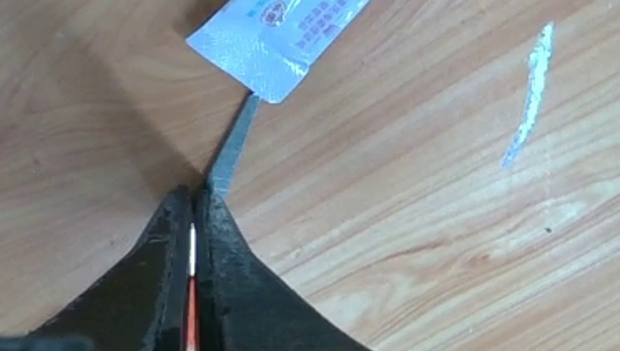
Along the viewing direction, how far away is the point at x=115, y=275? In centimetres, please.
9.7
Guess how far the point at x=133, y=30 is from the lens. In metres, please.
0.125
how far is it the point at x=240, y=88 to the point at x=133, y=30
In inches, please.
1.0
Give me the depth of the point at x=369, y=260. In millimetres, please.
174
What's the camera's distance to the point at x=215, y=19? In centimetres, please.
12.2
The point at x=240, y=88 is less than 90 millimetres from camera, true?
No.
